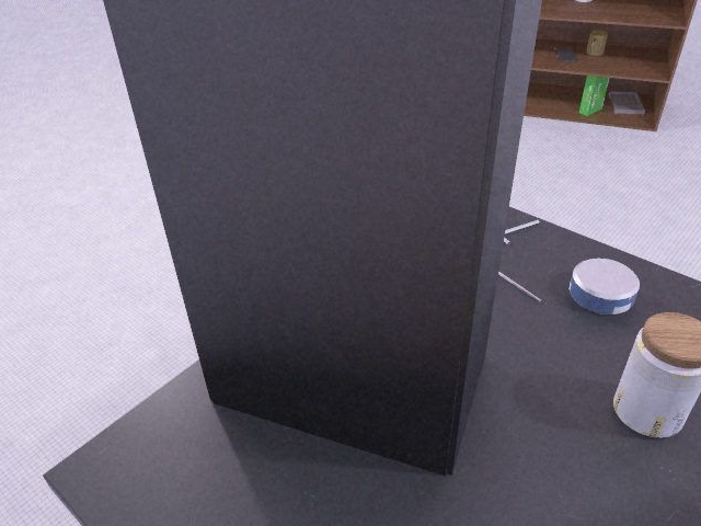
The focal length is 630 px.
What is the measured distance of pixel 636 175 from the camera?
2.23m

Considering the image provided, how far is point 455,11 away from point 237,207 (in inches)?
9.88

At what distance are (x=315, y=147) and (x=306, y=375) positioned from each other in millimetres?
275

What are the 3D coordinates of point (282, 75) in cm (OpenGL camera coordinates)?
(-4.9, 13.3, -44.5)

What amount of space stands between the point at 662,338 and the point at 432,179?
1.149 feet

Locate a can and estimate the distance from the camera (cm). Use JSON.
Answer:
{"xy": [604, 286], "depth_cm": 85.1}

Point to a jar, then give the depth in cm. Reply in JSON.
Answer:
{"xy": [665, 374], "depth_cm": 64.5}

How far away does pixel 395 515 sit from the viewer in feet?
2.12

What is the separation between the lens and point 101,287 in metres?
1.85

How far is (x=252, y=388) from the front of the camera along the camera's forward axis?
27.86 inches

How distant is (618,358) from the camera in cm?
79.9

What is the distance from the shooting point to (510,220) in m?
1.03

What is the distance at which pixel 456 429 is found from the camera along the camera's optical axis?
627 millimetres

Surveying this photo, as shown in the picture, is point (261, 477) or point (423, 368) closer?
point (423, 368)

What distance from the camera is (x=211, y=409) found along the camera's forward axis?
75.2cm

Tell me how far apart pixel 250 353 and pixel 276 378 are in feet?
0.13

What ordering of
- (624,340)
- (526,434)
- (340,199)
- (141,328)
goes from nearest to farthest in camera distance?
(340,199)
(526,434)
(624,340)
(141,328)

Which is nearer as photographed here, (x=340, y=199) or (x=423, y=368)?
(x=340, y=199)

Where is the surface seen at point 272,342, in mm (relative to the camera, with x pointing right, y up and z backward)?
(-80, -81, -642)
